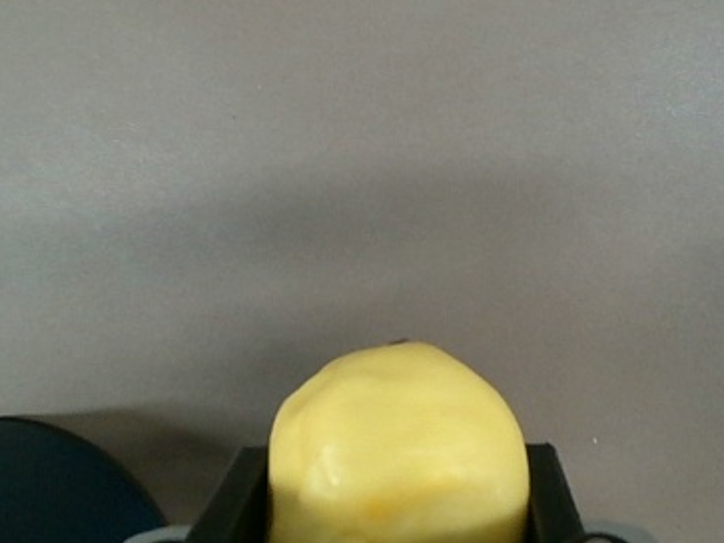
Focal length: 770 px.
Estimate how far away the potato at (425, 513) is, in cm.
13.4
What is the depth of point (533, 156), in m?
0.293
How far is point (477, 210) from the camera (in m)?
0.297
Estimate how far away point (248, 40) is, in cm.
30.4
